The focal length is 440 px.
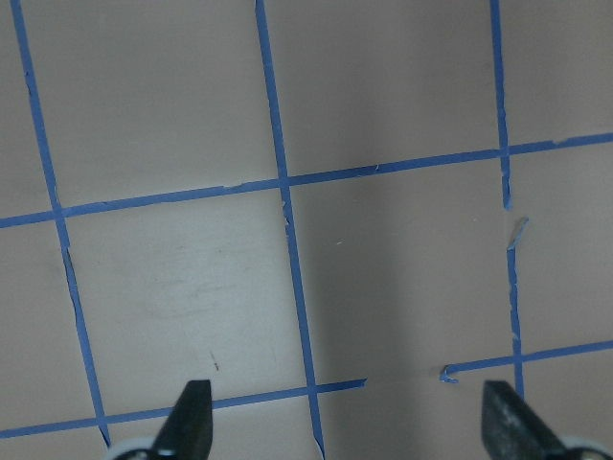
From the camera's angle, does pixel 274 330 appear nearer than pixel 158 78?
No

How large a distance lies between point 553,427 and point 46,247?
2.049 ft

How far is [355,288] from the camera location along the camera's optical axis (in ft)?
1.641

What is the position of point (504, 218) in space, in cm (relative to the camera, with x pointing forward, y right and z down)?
(49.7, 21.7, -1.3)

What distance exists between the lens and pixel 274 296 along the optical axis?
49.7 cm

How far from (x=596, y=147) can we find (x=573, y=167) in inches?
1.31

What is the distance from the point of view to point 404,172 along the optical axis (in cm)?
48.4

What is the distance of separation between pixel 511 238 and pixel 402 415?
0.797 ft

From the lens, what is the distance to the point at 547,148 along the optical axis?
1.600ft

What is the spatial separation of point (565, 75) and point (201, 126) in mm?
395

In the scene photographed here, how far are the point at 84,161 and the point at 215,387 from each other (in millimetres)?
287

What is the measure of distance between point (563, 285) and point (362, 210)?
0.826 ft

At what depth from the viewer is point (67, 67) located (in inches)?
17.81

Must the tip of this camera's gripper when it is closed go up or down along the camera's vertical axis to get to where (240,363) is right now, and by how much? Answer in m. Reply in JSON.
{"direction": "down", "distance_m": 0.095}

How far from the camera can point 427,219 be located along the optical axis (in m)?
0.493

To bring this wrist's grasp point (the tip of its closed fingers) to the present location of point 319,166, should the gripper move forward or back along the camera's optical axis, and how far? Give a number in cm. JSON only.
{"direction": "forward", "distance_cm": 31.9}

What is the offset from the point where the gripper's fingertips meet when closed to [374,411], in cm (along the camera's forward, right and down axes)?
(36.2, 6.4, 15.7)

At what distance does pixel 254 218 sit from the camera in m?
0.484

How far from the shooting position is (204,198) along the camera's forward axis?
0.478m

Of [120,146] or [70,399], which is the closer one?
[120,146]

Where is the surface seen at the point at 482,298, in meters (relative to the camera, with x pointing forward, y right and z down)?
(0.509, 0.197, 0.080)

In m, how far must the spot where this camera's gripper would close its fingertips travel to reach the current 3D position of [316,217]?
0.334

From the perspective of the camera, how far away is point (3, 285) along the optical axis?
481mm

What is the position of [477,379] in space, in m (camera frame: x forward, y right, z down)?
(0.523, 0.197, 0.178)
